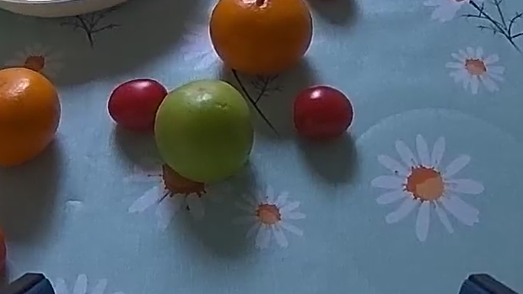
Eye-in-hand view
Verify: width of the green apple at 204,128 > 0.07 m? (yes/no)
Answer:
no
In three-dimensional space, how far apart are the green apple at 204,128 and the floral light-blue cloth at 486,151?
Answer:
Roughly 0.170 m in a straight line.
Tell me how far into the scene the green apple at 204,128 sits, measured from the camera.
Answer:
Depth: 0.320 m.
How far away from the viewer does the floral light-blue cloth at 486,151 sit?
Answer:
About 0.359 m.
